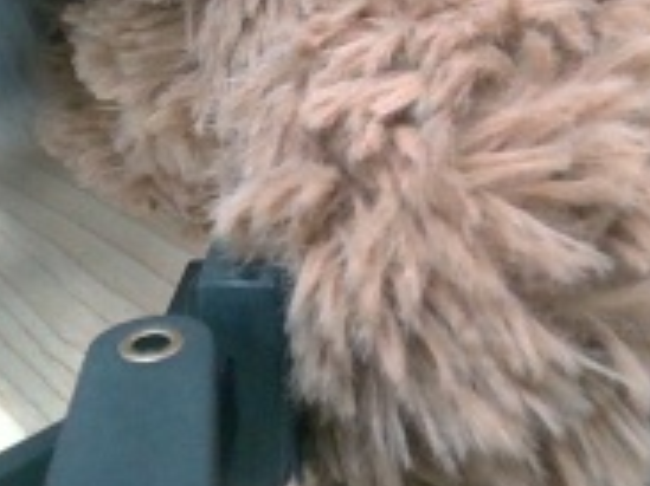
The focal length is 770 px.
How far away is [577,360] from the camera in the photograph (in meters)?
0.07

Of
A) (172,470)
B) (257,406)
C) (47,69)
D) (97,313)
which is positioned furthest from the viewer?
(97,313)

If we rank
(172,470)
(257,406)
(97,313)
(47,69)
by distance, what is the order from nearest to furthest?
(172,470) → (257,406) → (47,69) → (97,313)

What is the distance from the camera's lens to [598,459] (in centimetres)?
7.2

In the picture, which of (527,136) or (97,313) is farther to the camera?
(97,313)

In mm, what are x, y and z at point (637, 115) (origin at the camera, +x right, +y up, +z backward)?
(29, 12, -70)

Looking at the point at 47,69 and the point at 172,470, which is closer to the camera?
the point at 172,470

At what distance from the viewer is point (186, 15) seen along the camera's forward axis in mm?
97

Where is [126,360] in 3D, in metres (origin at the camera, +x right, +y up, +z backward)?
(-0.018, -0.010, -0.071)

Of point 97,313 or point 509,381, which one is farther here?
point 97,313

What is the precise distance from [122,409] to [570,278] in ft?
0.13

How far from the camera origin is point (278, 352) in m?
0.08

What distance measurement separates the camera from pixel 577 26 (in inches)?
2.82

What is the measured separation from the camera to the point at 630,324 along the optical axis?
0.232 ft

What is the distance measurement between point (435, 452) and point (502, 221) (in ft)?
0.07

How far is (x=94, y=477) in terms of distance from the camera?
0.06 m

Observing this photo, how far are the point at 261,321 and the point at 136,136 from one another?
0.164 ft

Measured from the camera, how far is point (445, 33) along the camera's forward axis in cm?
7.4

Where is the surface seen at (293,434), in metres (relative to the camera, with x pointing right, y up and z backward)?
(-0.003, -0.019, -0.081)

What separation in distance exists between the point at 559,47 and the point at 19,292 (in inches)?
7.28

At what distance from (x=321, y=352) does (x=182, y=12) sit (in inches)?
1.95

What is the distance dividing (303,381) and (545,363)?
0.02m

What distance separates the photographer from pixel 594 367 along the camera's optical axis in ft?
0.23
